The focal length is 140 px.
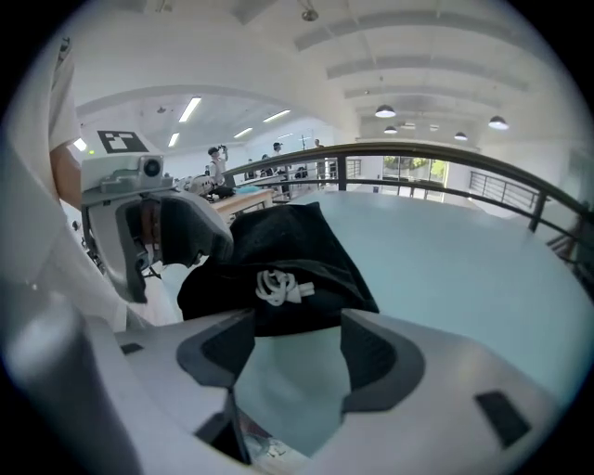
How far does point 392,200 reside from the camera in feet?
1.74

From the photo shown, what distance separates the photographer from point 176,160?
4066mm

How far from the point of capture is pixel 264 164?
123.7cm

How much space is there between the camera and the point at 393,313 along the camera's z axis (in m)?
0.14

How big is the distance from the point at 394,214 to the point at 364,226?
0.16 m

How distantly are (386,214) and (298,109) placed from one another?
3.46m

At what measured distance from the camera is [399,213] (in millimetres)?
410

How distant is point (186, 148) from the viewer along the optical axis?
13.691 ft

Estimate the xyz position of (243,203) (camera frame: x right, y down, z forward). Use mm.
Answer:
(-404, -267, 972)

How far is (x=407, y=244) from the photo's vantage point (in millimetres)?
266

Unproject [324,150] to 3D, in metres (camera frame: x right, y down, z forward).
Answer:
(0.174, -0.610, 0.855)

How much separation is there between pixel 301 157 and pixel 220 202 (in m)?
0.71

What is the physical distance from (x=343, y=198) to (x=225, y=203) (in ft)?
2.57

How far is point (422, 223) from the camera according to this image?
0.34m

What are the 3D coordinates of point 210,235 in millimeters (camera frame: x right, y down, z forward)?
(-82, -5, 118)

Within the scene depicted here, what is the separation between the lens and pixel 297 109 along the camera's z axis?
7.936ft

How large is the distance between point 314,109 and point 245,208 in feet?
11.69
